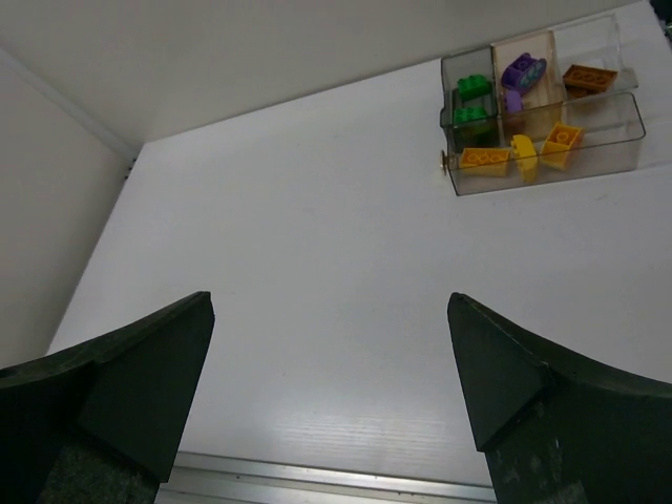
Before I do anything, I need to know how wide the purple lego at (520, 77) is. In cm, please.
6.1 cm
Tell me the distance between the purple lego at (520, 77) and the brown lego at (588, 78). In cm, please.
9.1 cm
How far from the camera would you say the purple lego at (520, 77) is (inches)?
24.1 in
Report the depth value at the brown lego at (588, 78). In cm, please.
57.4 cm
